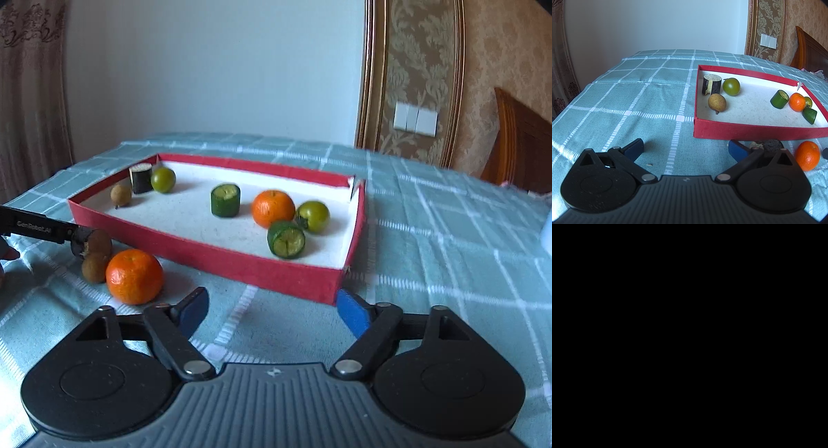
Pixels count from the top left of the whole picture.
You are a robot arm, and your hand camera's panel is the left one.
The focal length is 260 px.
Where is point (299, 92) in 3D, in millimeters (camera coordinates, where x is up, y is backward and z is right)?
(464, -780, 88)

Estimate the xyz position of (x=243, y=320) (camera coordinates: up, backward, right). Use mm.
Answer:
(-61, -164, -20)

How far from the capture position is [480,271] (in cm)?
20.7

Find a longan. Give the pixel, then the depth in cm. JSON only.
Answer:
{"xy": [94, 267], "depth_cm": 17.0}

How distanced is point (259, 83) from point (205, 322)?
827mm

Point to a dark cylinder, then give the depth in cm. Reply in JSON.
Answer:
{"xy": [90, 242], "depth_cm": 17.9}

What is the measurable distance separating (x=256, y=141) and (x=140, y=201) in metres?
0.368

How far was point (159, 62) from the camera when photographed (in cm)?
73.1

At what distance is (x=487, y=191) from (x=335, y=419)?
638 millimetres

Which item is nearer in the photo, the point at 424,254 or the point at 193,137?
the point at 424,254

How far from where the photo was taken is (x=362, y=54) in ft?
2.079

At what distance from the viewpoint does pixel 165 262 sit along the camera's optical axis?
8.18 inches

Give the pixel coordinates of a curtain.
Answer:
(30,87)

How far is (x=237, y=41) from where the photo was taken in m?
0.696

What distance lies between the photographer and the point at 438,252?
0.770 ft

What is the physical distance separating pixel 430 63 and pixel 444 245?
30.05 inches

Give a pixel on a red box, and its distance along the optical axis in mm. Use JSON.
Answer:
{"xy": [213, 258], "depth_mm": 188}

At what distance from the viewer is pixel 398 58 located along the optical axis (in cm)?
62.3

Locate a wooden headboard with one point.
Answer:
[521,147]

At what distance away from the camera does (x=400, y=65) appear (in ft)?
2.085

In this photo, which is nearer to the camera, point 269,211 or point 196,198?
point 269,211

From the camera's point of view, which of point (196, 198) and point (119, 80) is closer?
point (196, 198)
